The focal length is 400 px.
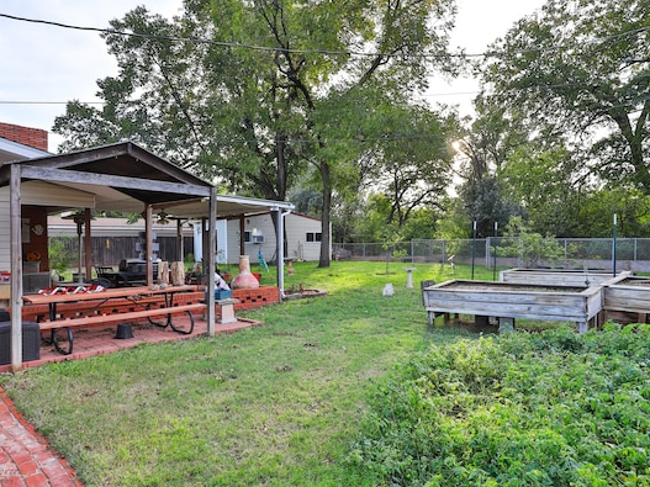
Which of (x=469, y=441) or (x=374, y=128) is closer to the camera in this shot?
(x=469, y=441)

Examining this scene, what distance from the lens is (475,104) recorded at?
17.9 m

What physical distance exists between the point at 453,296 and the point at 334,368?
9.16 ft

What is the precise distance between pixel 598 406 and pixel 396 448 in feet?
4.33

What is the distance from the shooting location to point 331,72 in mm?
16597

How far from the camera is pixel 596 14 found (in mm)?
15302

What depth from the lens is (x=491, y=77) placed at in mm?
17136

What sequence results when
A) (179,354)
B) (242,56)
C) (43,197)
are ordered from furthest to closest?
(242,56)
(43,197)
(179,354)

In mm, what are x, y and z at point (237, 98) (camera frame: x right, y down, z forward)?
(-3455, -5726, 15542)

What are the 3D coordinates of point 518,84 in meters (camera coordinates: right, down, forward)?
(7.75, -6.38, 16.01)

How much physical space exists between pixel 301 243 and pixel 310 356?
1903 centimetres

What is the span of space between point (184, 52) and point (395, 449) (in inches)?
670

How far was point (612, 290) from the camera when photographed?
631 centimetres

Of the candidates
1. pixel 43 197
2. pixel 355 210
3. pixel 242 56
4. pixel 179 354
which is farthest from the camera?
pixel 355 210

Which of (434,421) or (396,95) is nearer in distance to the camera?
(434,421)

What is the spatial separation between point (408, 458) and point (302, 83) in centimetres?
1608

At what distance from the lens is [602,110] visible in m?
15.5

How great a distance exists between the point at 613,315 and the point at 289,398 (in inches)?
233

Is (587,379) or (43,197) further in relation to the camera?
(43,197)

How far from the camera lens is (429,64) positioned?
16471mm

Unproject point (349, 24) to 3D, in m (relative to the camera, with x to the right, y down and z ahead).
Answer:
(0.95, -8.57, 15.51)

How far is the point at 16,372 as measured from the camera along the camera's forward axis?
416 centimetres

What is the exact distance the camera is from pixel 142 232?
21066 millimetres
